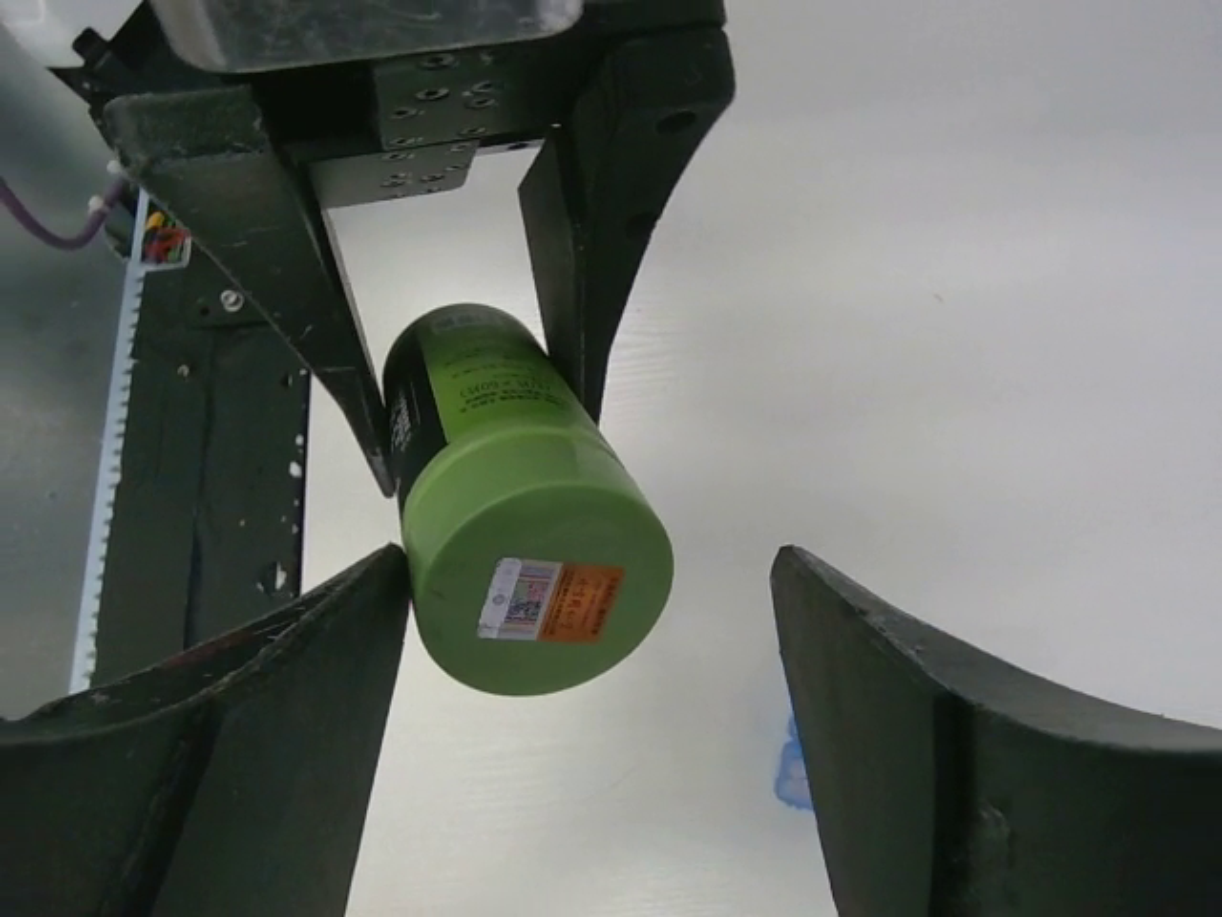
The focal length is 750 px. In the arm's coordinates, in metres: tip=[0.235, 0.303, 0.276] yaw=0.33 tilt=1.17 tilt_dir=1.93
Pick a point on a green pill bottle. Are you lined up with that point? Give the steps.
Green pill bottle: at (541, 562)
Where the gripper would land if lowered vertically: (592, 566)
Offset right in the image ≈ -0.008 m
Offset up in the image ≈ -0.002 m
Image right, in the arm's axes = (cos(yaw), sin(yaw)) = (cos(0.33), sin(0.33)) = (0.946, 0.324)
Image up, in the arm's axes = (-sin(yaw), cos(yaw)) = (-0.324, 0.946)
Move = offset right * image right + offset up * image up = -0.008 * (0.946, 0.324) + (-0.002) * (-0.324, 0.946) = (-0.007, -0.004) m
Goal = tip + move = (0.235, 0.303) + (-0.007, -0.004) = (0.228, 0.299) m
Length of the move = sqrt((-0.007)^2 + (-0.004)^2) = 0.008 m
Lined up (within 0.02 m)? 0.008 < 0.02, so yes
